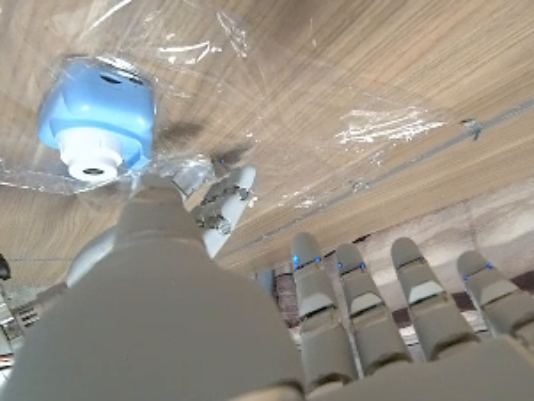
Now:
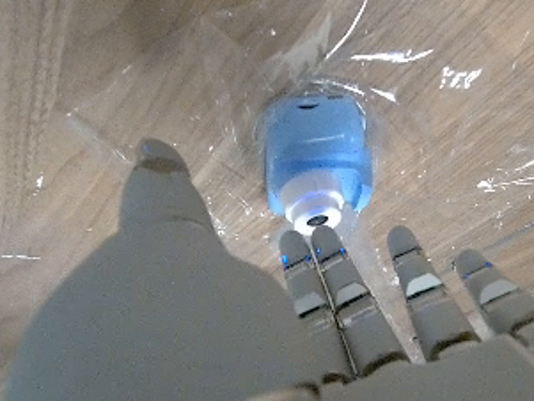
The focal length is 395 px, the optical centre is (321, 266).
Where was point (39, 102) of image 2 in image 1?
out of view
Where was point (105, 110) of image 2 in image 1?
out of view
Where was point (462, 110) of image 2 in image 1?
[284, 74]
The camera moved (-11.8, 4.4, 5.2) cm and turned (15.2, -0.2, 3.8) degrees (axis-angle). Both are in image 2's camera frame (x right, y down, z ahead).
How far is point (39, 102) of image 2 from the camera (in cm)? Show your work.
Match in image 1: out of view, so can't triangulate
Depth ≈ 17.4 cm
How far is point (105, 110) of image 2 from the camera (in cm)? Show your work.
Match in image 1: out of view, so can't triangulate
Depth ≈ 18.6 cm
